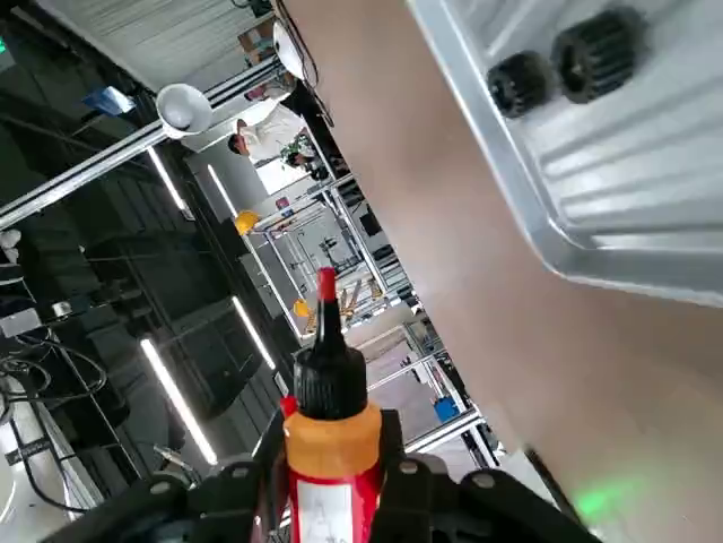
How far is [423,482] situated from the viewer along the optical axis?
0.101 m

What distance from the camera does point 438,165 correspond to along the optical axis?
0.365m

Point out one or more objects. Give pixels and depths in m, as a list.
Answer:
- gears [559, 63]: 0.131 m
- tray [633, 215]: 0.152 m
- oil [329, 436]: 0.123 m

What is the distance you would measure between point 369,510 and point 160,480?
6.0 centimetres

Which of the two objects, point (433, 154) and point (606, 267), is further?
point (433, 154)

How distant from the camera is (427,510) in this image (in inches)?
3.46

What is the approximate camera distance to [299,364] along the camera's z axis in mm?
130

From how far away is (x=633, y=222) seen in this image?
154 mm

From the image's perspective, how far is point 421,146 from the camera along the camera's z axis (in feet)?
1.261

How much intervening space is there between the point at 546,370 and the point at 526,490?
298mm

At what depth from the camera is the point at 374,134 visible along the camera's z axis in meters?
0.585

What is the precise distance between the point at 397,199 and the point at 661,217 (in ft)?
1.855

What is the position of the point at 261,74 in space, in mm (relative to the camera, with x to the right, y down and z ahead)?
(-270, -530, 1158)

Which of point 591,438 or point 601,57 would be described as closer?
point 601,57

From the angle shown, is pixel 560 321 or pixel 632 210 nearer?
pixel 632 210

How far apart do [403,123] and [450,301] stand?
36.2cm

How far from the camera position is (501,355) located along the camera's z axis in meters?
0.528

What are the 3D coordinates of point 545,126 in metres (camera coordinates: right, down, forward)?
(0.073, -0.059, 0.176)
